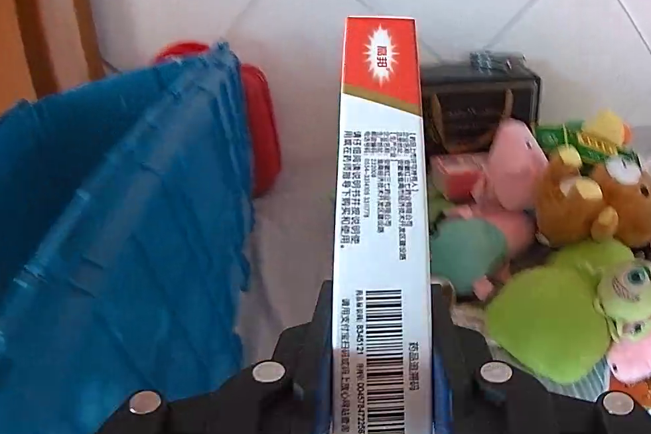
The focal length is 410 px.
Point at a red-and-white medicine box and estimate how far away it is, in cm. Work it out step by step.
Location: (383, 247)
Endpoints: (333, 250), (429, 250)
Size in pixels = 429 - 333 = 96 px
Physical size ≈ 2.4 cm
Distance from the camera = focal length * physical size / size in pixels = 410 * 2.4 / 96 = 10.2 cm
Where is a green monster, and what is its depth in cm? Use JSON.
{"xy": [565, 313], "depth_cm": 33.6}
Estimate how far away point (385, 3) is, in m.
0.706
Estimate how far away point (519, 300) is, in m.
0.371
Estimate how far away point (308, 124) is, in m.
0.815
